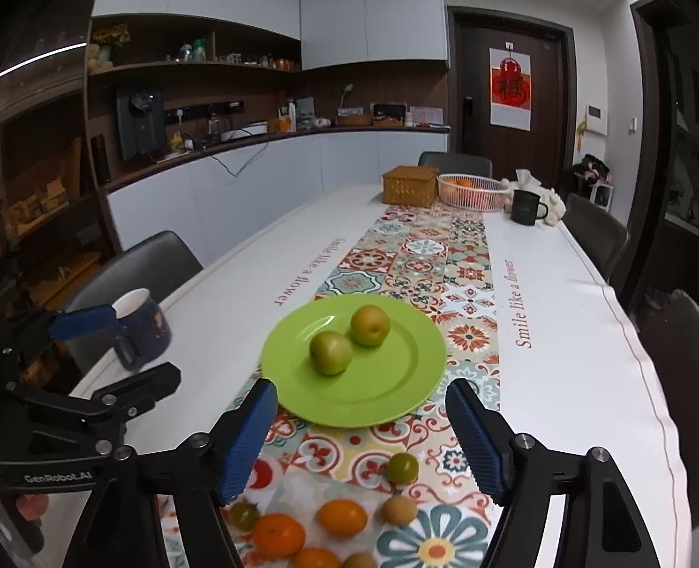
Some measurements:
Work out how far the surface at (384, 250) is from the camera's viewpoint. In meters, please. 0.610 m.
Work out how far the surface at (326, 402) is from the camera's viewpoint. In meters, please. 0.278 m.
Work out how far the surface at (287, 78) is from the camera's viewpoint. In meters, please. 1.884 m.
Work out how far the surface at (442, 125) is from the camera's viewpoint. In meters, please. 1.795 m.
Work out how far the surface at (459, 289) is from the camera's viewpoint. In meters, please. 0.462 m.
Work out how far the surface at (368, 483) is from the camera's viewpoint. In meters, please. 0.209 m.
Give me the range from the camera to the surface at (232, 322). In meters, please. 0.424 m.
